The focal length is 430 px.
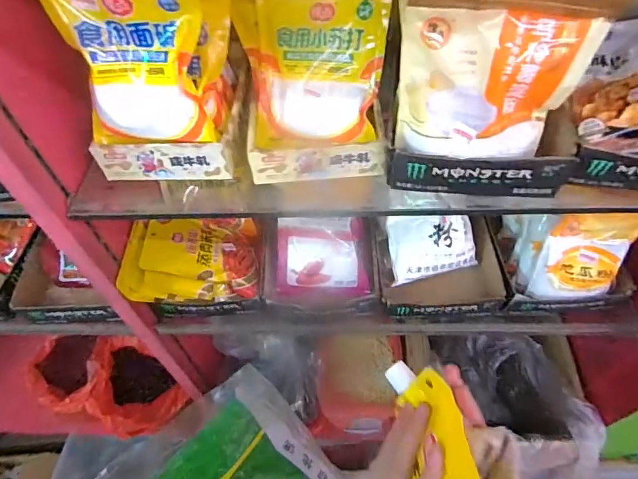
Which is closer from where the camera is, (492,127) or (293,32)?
(492,127)

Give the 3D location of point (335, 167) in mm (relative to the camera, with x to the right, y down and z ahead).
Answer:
(18, -77, 472)

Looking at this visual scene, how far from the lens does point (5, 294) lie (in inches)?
25.99

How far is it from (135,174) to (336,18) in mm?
279

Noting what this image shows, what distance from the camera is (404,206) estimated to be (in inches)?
26.31

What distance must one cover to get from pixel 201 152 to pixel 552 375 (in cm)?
77.6

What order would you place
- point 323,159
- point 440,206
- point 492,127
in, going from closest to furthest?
point 492,127, point 323,159, point 440,206

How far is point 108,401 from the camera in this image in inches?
37.00

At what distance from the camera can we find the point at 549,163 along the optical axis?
0.408 m

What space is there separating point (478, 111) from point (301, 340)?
672 millimetres

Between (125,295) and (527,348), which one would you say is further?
(527,348)

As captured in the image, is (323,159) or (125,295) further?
(125,295)

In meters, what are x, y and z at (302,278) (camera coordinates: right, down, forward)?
(-0.027, 0.063, 0.695)

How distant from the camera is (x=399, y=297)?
79.0 cm

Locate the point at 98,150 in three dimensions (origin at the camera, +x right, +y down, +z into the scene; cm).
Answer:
(-23.8, -9.6, 47.1)

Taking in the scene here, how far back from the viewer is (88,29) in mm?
391

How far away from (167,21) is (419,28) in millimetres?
220

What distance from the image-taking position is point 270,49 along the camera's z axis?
49.4 cm

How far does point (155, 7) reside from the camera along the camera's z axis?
1.255ft

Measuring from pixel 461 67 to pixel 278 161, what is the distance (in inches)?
7.69

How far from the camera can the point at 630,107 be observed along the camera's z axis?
472 mm

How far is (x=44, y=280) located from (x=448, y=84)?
0.704 metres

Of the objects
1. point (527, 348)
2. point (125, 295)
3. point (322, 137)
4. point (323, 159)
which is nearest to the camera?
point (323, 159)
